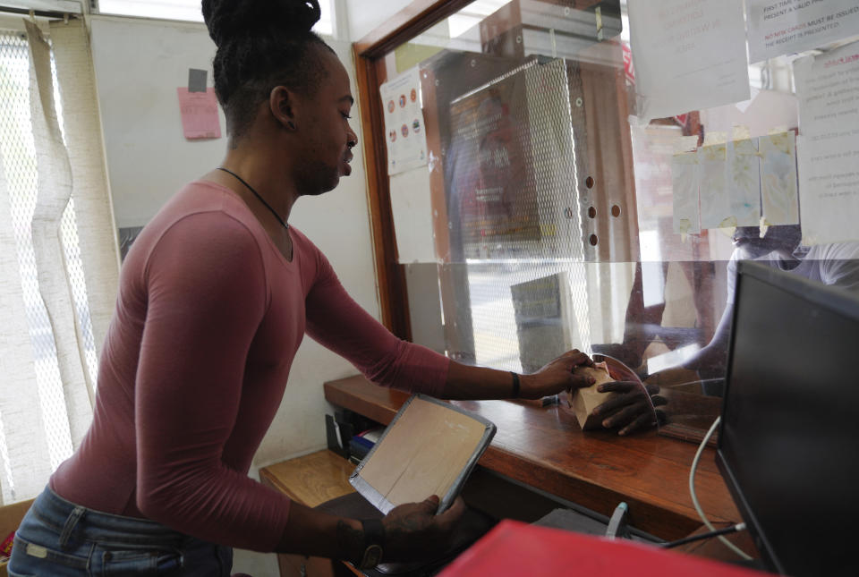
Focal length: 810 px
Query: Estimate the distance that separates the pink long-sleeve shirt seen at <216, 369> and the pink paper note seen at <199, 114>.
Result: about 1.4 metres
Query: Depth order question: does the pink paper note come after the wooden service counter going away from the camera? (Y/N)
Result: Y
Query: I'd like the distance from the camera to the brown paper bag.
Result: about 1.7 metres
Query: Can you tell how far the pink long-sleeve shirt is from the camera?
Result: about 1.1 metres
